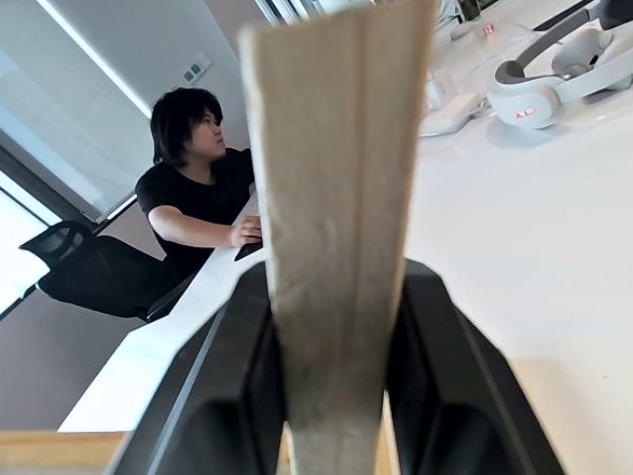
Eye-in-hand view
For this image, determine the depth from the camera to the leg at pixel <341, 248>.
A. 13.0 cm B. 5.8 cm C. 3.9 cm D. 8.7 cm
B.

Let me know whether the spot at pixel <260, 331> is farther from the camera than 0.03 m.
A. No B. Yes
B.

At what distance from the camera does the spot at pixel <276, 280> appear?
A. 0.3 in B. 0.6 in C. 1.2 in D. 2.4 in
D.

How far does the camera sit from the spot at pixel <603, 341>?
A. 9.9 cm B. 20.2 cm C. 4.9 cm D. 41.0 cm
B.

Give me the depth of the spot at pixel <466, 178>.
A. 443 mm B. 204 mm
A.

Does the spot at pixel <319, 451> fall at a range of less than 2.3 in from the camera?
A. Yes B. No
B.

